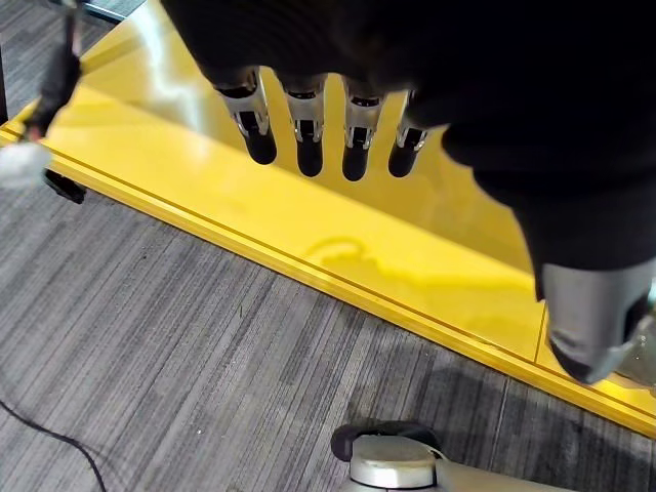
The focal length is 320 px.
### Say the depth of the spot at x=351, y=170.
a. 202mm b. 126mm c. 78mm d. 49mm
a. 202mm

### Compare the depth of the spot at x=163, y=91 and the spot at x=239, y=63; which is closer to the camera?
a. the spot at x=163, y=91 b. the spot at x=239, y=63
b. the spot at x=239, y=63

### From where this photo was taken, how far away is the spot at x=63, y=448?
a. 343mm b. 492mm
b. 492mm

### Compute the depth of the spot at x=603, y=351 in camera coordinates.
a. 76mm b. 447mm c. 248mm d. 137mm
a. 76mm

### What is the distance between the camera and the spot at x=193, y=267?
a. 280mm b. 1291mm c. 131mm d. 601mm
d. 601mm

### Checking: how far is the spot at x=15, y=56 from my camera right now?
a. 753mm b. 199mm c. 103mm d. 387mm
a. 753mm

